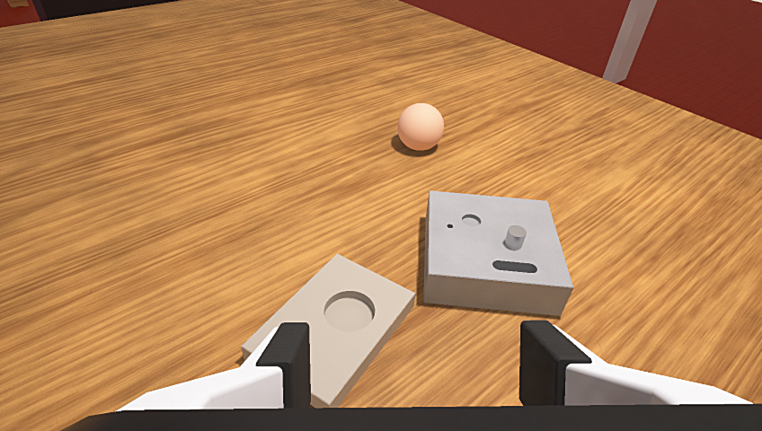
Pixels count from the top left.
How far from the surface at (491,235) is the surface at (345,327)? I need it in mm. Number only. 114
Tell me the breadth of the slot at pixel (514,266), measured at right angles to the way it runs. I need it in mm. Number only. 8
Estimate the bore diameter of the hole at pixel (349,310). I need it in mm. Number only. 30
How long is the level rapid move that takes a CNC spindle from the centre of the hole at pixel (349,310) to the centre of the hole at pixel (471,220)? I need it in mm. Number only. 106
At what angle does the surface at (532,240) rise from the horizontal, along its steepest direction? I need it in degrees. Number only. 0
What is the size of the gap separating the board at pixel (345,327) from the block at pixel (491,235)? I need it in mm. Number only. 7
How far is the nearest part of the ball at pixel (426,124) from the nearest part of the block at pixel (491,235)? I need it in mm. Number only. 83
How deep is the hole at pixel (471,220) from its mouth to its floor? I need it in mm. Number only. 3
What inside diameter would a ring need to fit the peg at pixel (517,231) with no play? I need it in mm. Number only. 12
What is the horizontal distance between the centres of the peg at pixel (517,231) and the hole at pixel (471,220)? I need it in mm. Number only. 33
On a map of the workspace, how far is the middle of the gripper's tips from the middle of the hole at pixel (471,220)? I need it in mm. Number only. 178
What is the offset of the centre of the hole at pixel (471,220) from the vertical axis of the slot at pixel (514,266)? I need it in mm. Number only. 48
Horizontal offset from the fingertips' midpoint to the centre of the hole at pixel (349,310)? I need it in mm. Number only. 102
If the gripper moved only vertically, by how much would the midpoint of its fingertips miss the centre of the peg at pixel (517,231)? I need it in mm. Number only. 167
